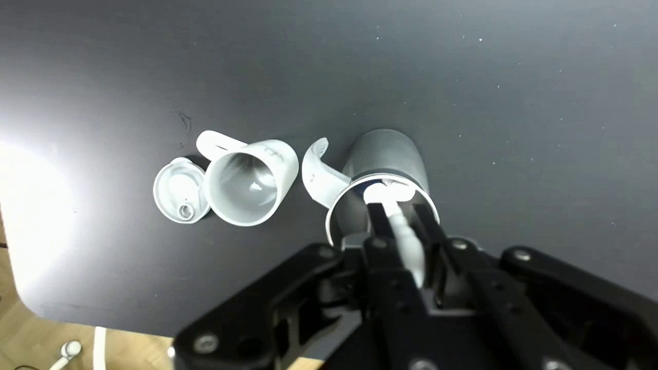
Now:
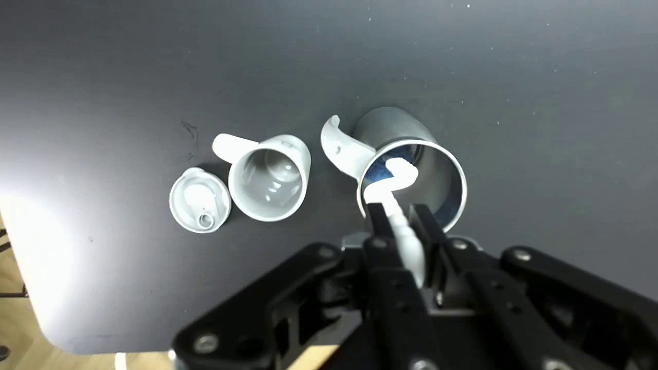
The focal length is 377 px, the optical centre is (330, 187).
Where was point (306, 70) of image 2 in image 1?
[307, 79]
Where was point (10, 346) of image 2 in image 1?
[2, 294]
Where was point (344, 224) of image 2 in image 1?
[322, 238]
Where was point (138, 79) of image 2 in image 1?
[141, 61]
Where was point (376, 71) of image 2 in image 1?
[377, 91]
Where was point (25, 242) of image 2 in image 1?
[16, 201]
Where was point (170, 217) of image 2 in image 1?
[152, 202]
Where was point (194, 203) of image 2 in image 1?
[177, 192]
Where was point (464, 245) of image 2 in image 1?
on the gripper
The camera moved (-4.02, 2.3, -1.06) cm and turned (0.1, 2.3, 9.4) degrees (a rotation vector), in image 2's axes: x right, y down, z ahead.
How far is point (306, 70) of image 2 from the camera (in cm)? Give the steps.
Same point in image 1: (307, 79)
Lens distortion: small
With the camera's turn undone = (307, 79) rotated by (-0.1, -2.3, -9.4) degrees = (274, 86)
Parallax in x = 274 - 306 = -32 px
Pixels from centre = 274 - 330 = -56 px
Depth = (focal length * move right - pixels from centre * move ahead) / parallax = (377 * (-4.02) - (-56) * (-1.06)) / (-32) = (-1515.54 - 59.36) / (-32) = -1574.9 / (-32) = 49.2 cm
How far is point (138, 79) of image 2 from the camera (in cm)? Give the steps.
Same point in image 1: (141, 61)
Lens distortion: small
With the camera's turn undone = (141, 61) rotated by (-0.1, -2.3, -9.4) degrees = (103, 93)
Parallax in x = 103 - 138 = -35 px
Pixels from centre = 103 - 330 = -227 px
Depth = (focal length * move right - pixels from centre * move ahead) / parallax = (377 * (-4.02) - (-227) * (-1.06)) / (-35) = (-1515.54 - 240.62) / (-35) = -1756.16 / (-35) = 50.2 cm
